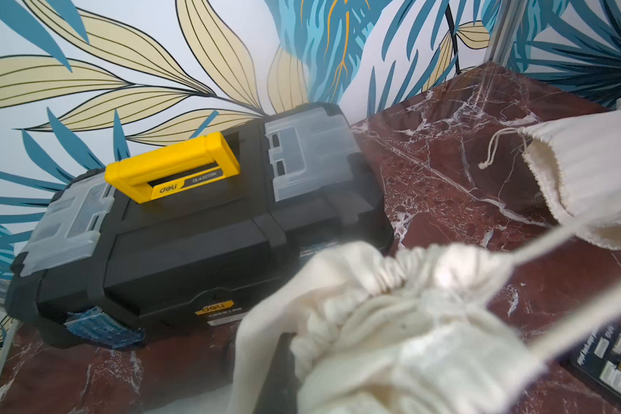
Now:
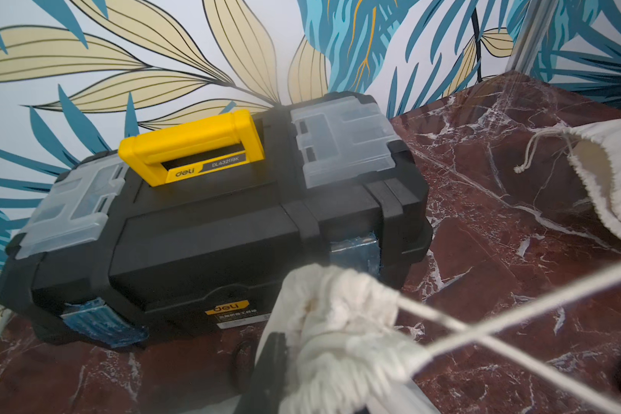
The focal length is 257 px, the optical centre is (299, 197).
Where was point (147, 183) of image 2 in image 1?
[134, 201]
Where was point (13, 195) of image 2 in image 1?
[14, 211]
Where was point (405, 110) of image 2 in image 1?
[385, 106]
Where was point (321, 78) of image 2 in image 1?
[300, 82]
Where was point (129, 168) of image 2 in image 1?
[116, 188]
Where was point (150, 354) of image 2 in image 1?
[150, 351]
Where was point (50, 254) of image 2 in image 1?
[51, 270]
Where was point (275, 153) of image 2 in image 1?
[249, 167]
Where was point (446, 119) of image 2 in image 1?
[423, 114]
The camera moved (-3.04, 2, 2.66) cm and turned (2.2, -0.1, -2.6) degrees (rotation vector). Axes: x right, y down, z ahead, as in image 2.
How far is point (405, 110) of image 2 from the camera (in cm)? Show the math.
In image 1: (385, 106)
Lens distortion: small
Without the rotation = (385, 106) rotated by (-2.2, 0.1, 2.6) degrees = (388, 121)
Shift in x = 388 - 405 = -17 px
Pixels from centre = 388 - 299 = 89 px
Depth = (focal length * move right - pixels from centre * move ahead) / shift = (257 * (-3.04) - 89 * 2.66) / (-17) = (-781.28 - 236.74) / (-17) = -1018.02 / (-17) = 59.9 cm
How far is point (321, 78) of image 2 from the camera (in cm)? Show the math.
In image 1: (300, 82)
Lens distortion: small, but non-square pixels can throw off triangulation
Depth by eye: about 48.7 cm
